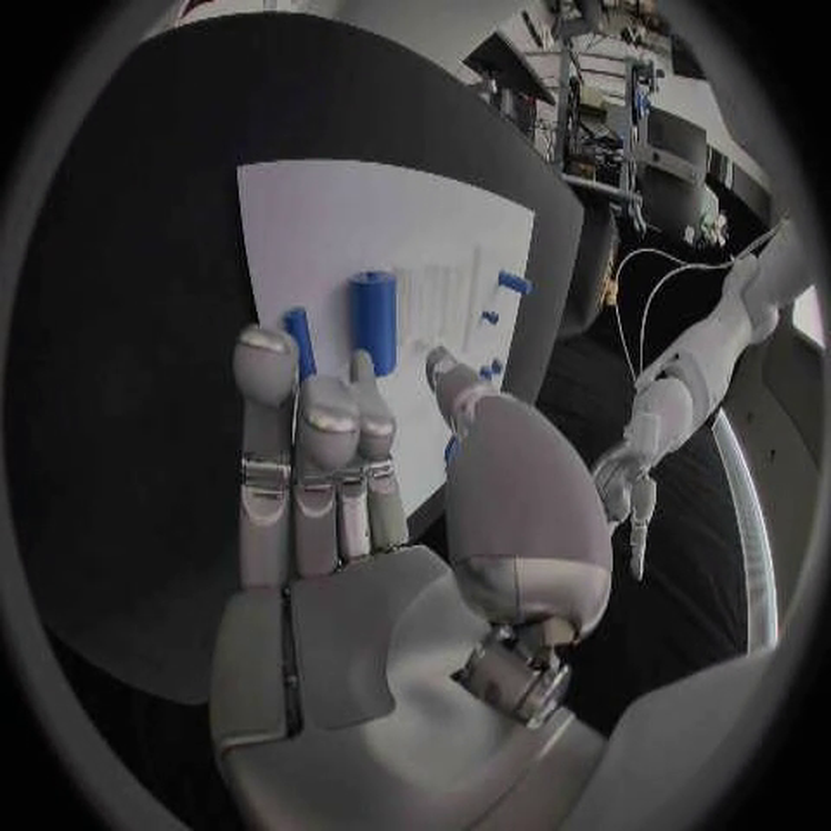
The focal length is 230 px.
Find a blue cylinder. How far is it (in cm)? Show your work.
Position in the image: (373, 319)
Opposite edges: (350, 323), (397, 323)
Apparent size = 397 - 350 = 47 px
Actual size ≈ 3.3 cm
Depth = focal length * actual size / apparent size = 230 * 3.3 / 47 = 16.1 cm
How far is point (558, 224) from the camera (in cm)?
35.6
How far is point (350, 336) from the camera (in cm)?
17.8
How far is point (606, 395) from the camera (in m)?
1.506
